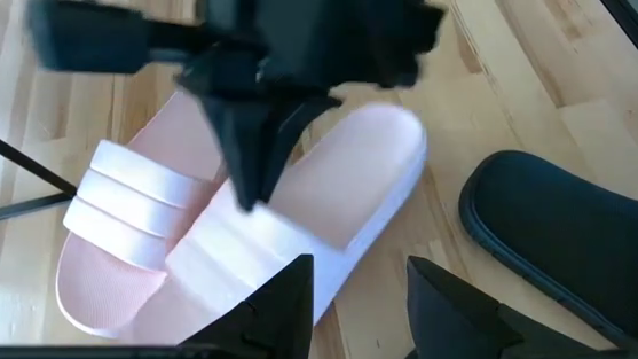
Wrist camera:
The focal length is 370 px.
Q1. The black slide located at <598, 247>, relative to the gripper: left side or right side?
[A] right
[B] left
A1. [A]

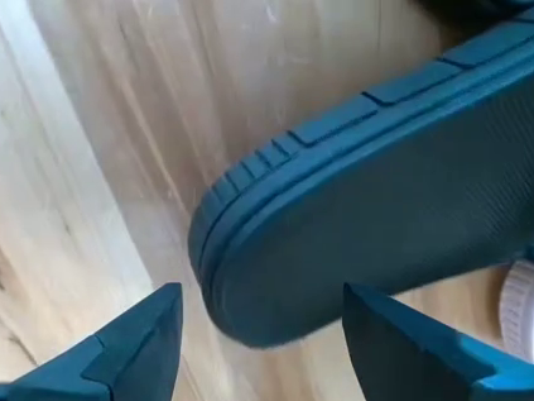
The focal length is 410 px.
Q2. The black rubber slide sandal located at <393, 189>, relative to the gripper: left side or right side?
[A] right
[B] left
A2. [A]

